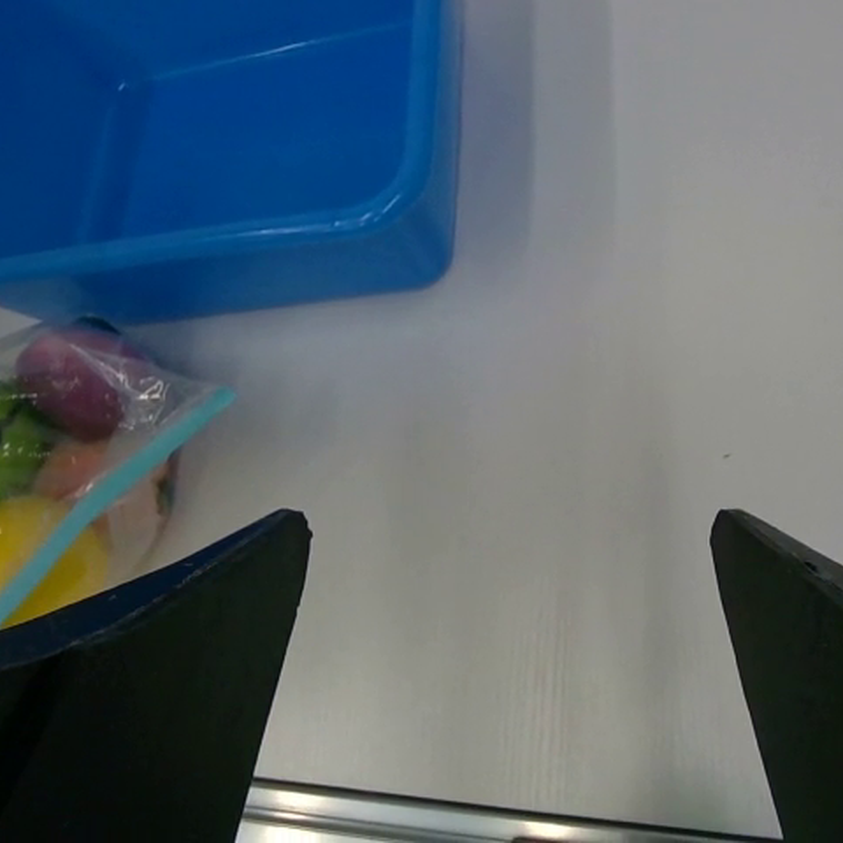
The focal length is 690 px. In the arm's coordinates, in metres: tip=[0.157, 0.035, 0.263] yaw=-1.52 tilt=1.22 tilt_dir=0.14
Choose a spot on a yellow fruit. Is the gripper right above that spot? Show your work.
Yellow fruit: at (4, 534)
Going straight down, the gripper lands at: (621, 611)
Gap right in the picture ≈ -0.315 m
Gap up in the picture ≈ 0.035 m
Picture right, in the arm's axes = (cos(yaw), sin(yaw)) = (cos(-1.52), sin(-1.52)) = (0.051, -0.999)
Picture up, in the arm's axes = (-sin(yaw), cos(yaw)) = (0.999, 0.051)
Move = gap right · picture right + gap up · picture up = -0.315 · (0.051, -0.999) + 0.035 · (0.999, 0.051) = (0.019, 0.316) m
Target = tip + move = (0.157, 0.035) + (0.019, 0.316) = (0.176, 0.351) m
Distance to move = √(0.019² + 0.316²) = 0.317 m
Lined up (within 0.02 m)? 0.317 ≥ 0.02, so no
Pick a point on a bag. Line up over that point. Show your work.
Bag: at (78, 422)
Going straight down, the gripper lands at: (621, 611)
Gap right in the picture ≈ -0.297 m
Gap up in the picture ≈ 0.101 m
Picture right, in the arm's axes = (cos(yaw), sin(yaw)) = (cos(-1.52), sin(-1.52)) = (0.051, -0.999)
Picture up, in the arm's axes = (-sin(yaw), cos(yaw)) = (0.999, 0.051)
Move = gap right · picture right + gap up · picture up = -0.297 · (0.051, -0.999) + 0.101 · (0.999, 0.051) = (0.086, 0.302) m
Target = tip + move = (0.157, 0.035) + (0.086, 0.302) = (0.243, 0.337) m
Distance to move = √(0.086² + 0.302²) = 0.314 m
Lined up before the move (within 0.02 m)? 0.314 ≥ 0.02, so no
